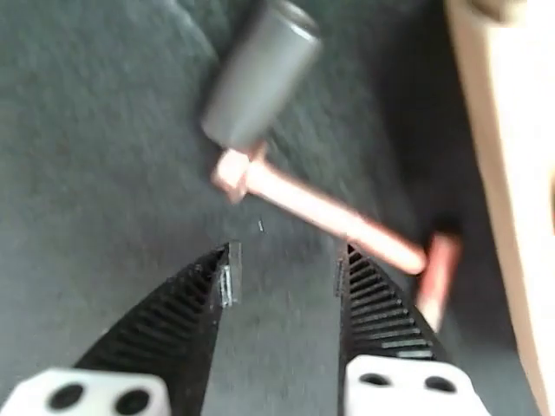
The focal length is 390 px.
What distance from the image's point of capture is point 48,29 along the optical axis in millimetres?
108

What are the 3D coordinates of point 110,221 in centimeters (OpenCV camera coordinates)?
(-6.1, 0.5, 14.3)

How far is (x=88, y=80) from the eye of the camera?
114mm

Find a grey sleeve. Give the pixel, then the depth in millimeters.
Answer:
(261,74), 91 millimeters

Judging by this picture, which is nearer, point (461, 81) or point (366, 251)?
point (461, 81)

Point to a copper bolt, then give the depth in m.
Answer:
(313, 209), 0.119 m

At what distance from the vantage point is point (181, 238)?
141mm

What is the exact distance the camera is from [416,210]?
0.383ft

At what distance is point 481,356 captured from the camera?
0.471 ft

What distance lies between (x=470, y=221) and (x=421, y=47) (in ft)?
0.172

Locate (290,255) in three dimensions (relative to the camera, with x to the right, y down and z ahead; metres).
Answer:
(0.004, 0.016, 0.135)

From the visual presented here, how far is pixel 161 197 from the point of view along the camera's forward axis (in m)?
0.132

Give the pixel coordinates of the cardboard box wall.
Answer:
[512, 172]

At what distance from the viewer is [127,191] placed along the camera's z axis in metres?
0.133

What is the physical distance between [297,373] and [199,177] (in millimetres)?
100

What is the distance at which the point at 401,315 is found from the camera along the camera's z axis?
9.4 centimetres

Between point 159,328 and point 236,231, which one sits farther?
point 236,231

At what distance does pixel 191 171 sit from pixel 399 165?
6.3 centimetres

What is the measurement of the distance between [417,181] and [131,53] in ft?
0.286
